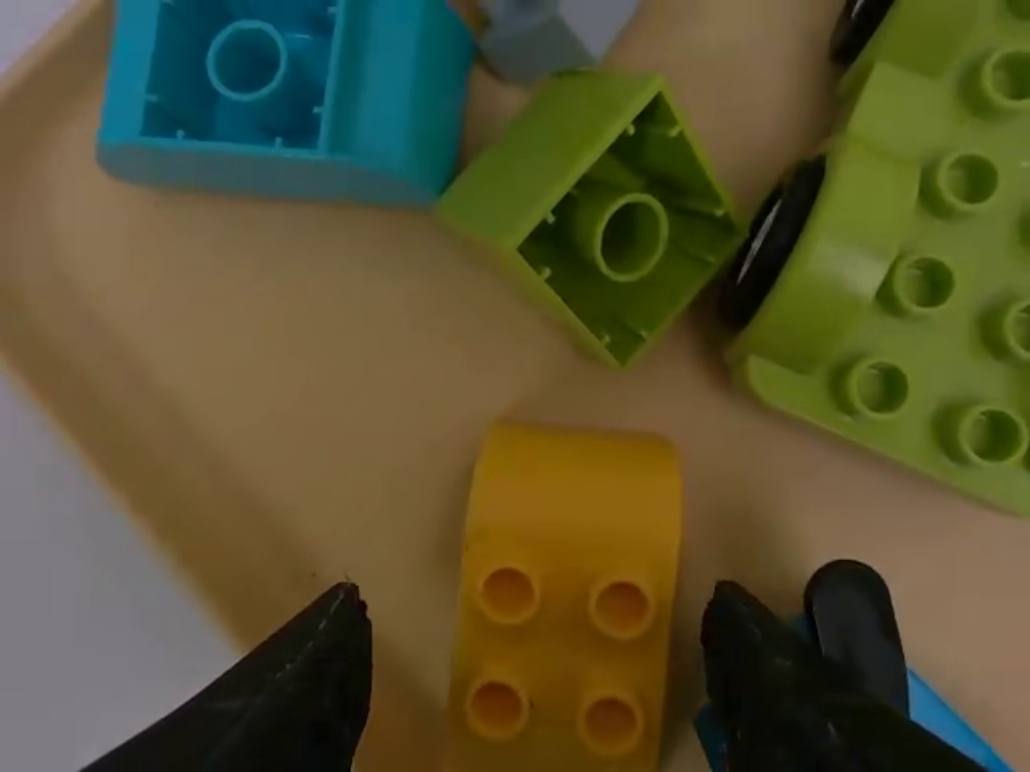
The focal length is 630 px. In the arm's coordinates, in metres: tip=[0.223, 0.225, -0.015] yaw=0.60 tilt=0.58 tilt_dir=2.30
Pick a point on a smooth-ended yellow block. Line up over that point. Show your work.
Smooth-ended yellow block: at (572, 521)
Spot straight below the gripper: (531, 619)
Gap right in the image ~ 0.007 m
Gap up in the image ~ 0.015 m
Image right, in the arm's axes = (cos(yaw), sin(yaw)) = (cos(0.60), sin(0.60)) = (0.825, 0.565)
Image up, in the arm's axes = (-sin(yaw), cos(yaw)) = (-0.565, 0.825)
Move = gap right * image right + gap up * image up = 0.007 * (0.825, 0.565) + 0.015 * (-0.565, 0.825) = (-0.003, 0.016) m
Target = tip + move = (0.223, 0.225) + (-0.003, 0.016) = (0.220, 0.241) m
Length of the move = sqrt((-0.003)**2 + 0.016**2) = 0.016 m
Already lined up (within 0.02 m)? 0.016 < 0.02, so yes
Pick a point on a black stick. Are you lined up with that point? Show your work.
Black stick: at (856, 629)
Spot straight below the gripper: (531, 619)
Gap right in the image ~ 0.045 m
Gap up in the image ~ 0.001 m
Image right, in the arm's axes = (cos(yaw), sin(yaw)) = (cos(0.60), sin(0.60)) = (0.825, 0.565)
Image up, in the arm's axes = (-sin(yaw), cos(yaw)) = (-0.565, 0.825)
Move = gap right * image right + gap up * image up = 0.045 * (0.825, 0.565) + 0.001 * (-0.565, 0.825) = (0.037, 0.026) m
Target = tip + move = (0.223, 0.225) + (0.037, 0.026) = (0.260, 0.251) m
Length of the move = sqrt(0.037**2 + 0.026**2) = 0.045 m
Lined up (within 0.02 m)? 0.045 >= 0.02, so no
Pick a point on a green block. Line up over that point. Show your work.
Green block: at (604, 217)
Spot straight below the gripper: (531, 619)
Gap right in the image ~ 0.011 m
Gap up in the image ~ 0.059 m
Image right, in the arm's axes = (cos(yaw), sin(yaw)) = (cos(0.60), sin(0.60)) = (0.825, 0.565)
Image up, in the arm's axes = (-sin(yaw), cos(yaw)) = (-0.565, 0.825)
Move = gap right * image right + gap up * image up = 0.011 * (0.825, 0.565) + 0.059 * (-0.565, 0.825) = (-0.024, 0.055) m
Target = tip + move = (0.223, 0.225) + (-0.024, 0.055) = (0.199, 0.280) m
Length of the move = sqrt((-0.024)**2 + 0.055**2) = 0.060 m
Already lined up (within 0.02 m)? 0.060 >= 0.02, so no
